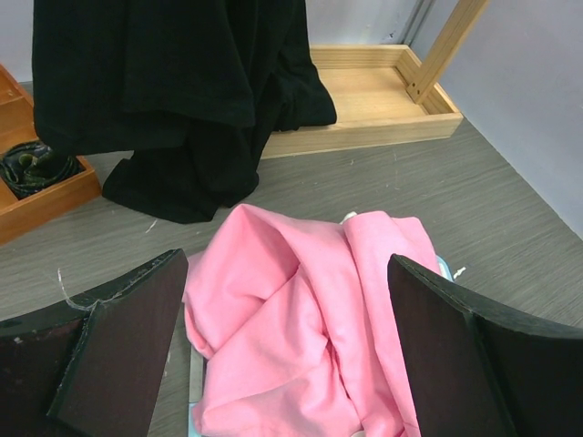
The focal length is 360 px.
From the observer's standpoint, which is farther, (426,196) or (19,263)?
(426,196)

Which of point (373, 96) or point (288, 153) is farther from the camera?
point (373, 96)

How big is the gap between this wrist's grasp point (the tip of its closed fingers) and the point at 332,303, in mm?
154

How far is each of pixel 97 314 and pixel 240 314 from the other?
0.242 m

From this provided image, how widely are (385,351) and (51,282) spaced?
379 mm

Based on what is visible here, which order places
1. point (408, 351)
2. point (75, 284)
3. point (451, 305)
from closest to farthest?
point (451, 305), point (408, 351), point (75, 284)

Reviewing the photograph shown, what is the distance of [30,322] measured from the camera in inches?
2.89

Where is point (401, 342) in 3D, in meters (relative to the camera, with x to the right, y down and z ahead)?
(0.041, 0.045, 0.132)

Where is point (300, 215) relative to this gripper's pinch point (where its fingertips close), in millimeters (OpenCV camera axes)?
(15, -24, 386)

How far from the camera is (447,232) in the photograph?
22.65 inches

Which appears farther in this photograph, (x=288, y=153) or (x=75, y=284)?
(x=288, y=153)

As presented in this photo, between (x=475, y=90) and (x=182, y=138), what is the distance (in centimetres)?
71.8

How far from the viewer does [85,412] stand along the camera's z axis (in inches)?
3.06

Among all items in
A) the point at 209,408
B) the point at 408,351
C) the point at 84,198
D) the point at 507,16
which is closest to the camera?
the point at 408,351

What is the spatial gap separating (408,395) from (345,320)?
73 millimetres

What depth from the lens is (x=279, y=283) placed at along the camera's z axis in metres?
0.323

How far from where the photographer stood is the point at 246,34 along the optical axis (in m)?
0.334

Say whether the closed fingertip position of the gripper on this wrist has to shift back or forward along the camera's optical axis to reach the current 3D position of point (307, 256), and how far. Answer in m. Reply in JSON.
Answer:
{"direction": "forward", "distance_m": 0.142}

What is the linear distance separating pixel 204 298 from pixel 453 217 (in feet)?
1.501

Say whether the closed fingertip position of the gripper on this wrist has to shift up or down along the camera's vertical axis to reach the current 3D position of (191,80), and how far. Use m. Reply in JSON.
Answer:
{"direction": "up", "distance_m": 0.135}

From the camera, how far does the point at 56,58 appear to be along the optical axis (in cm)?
25.2

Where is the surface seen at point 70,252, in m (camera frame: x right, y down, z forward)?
(-0.272, 0.040, 0.436)

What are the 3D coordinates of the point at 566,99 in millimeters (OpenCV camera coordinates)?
(506, -223, 651)

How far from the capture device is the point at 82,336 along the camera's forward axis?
0.247 ft

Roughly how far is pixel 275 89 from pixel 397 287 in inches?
14.59

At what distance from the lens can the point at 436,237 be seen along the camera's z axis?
22.22 inches

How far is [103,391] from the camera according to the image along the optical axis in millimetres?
84
